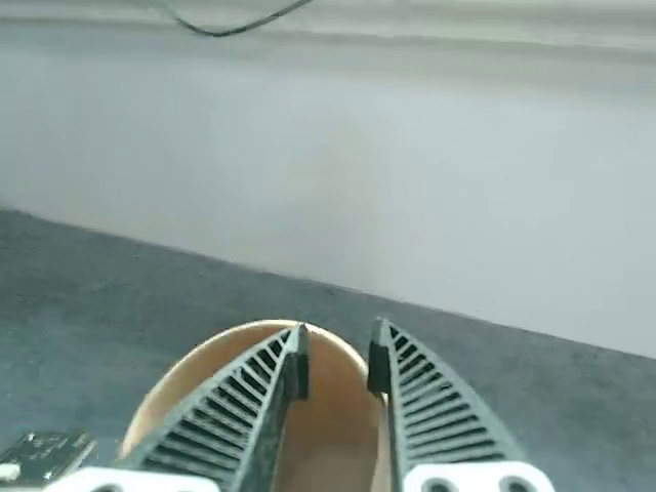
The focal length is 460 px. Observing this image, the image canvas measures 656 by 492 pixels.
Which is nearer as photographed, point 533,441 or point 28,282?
point 533,441

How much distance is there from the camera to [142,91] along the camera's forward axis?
0.394 meters

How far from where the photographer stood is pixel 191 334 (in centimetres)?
40.8

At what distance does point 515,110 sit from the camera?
0.952 feet

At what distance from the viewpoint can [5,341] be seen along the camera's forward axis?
0.420m

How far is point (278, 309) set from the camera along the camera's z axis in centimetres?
42.0

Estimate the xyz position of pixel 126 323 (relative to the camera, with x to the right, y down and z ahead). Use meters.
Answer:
(-0.196, 0.070, 0.424)

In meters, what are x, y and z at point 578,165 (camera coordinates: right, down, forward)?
(0.152, -0.052, 0.299)

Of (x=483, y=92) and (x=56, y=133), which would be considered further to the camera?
(x=56, y=133)

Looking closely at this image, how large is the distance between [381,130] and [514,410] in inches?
8.71

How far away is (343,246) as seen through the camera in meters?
0.427

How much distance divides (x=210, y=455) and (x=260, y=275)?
37.8 cm

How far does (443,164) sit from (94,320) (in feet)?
1.121

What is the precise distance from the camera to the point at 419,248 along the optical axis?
0.395 metres

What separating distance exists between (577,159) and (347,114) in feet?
0.512

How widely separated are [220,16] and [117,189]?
25.0 centimetres

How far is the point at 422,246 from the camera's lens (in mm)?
393

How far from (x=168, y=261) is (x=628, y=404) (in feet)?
1.387

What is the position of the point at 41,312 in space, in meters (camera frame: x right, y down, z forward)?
(-0.287, 0.063, 0.443)

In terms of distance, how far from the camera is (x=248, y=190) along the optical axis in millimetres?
425

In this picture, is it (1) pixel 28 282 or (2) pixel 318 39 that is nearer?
(2) pixel 318 39
